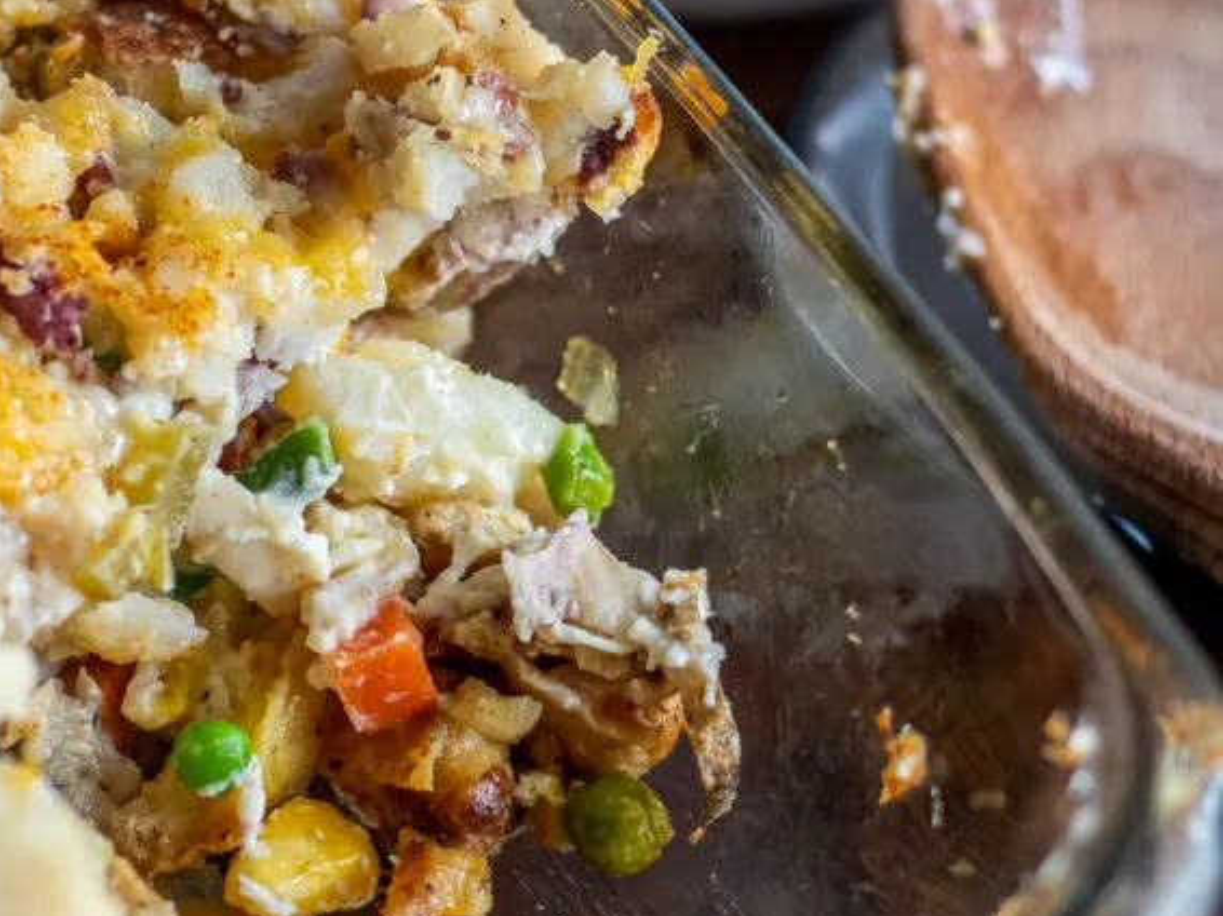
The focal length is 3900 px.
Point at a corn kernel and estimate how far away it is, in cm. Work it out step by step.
Location: (303, 865)
Endpoints: (225, 891), (372, 845)
Size in the image = sqrt((372 - 225)^2 + (891 - 845)^2) = 154 px
Actual size: about 1.0 cm
Depth = focal length * actual size / size in the image = 3900 * 1.0 / 154 = 25.3 cm
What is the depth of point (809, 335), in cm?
26.7
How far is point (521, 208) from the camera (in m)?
0.273
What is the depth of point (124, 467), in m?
0.258
